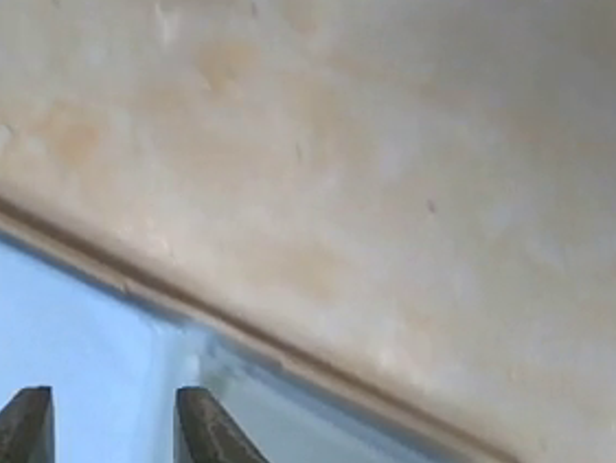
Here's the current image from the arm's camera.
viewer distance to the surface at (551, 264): 0.19 m
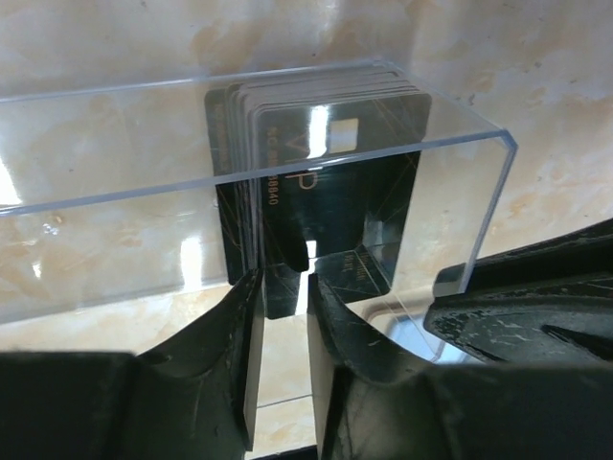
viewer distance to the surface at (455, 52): 0.15 m
